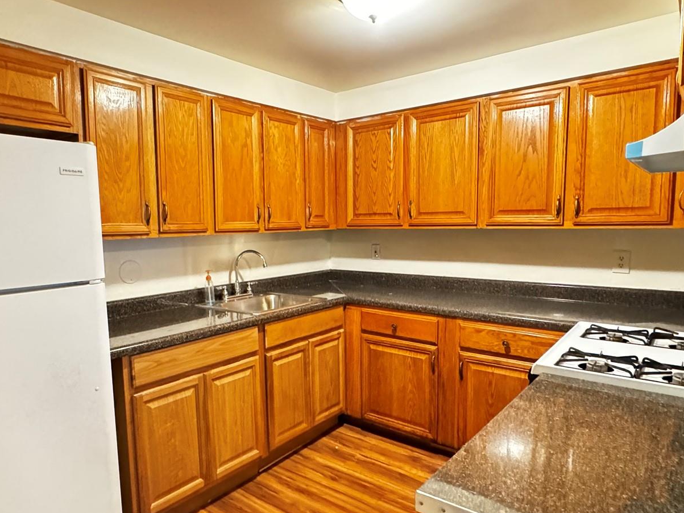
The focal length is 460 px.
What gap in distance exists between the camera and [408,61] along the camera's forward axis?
2.77m

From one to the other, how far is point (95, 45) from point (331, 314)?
186cm

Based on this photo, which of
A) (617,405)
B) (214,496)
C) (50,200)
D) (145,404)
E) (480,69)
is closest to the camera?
(617,405)

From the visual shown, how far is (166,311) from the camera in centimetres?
252

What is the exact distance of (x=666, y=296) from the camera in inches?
97.4

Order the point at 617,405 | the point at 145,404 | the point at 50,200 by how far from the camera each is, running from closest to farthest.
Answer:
the point at 617,405, the point at 50,200, the point at 145,404

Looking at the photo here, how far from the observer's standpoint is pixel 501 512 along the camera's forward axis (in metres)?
0.78

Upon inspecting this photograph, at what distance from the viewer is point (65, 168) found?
1.51 m

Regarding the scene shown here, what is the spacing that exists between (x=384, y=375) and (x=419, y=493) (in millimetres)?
2027

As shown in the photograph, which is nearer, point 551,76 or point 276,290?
point 551,76

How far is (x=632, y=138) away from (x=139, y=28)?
2419mm

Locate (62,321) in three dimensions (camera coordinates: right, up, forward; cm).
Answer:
(-96, -22, 150)

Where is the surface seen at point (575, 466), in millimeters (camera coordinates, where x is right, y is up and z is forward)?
(458, -418, 922)

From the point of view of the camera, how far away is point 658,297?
2492 mm

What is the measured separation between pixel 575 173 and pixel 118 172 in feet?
7.37

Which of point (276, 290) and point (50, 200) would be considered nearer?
point (50, 200)

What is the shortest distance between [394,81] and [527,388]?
7.75 ft

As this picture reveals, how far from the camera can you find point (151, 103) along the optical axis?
2.17m

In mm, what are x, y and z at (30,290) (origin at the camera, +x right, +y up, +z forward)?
(-1006, -113, 1413)

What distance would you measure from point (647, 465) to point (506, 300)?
1931mm

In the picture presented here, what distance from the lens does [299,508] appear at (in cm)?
216

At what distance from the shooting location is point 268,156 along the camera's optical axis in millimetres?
2775

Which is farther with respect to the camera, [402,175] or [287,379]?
[402,175]
